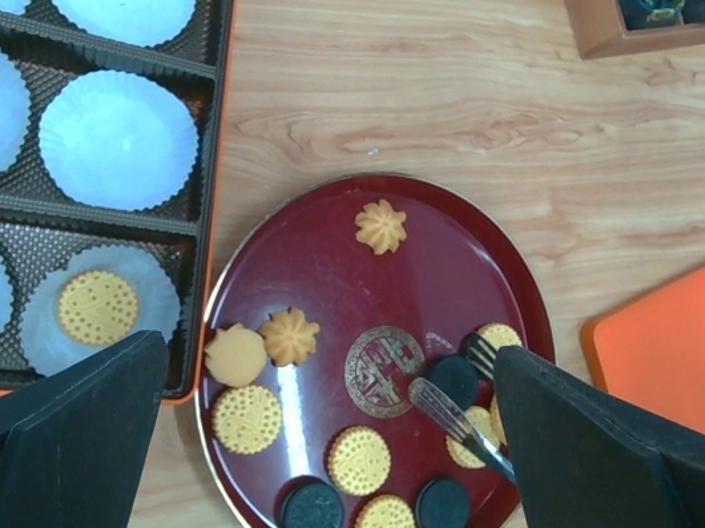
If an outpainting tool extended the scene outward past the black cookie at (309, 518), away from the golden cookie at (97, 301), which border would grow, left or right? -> Right.
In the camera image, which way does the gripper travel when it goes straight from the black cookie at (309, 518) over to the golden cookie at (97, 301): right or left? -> Left.
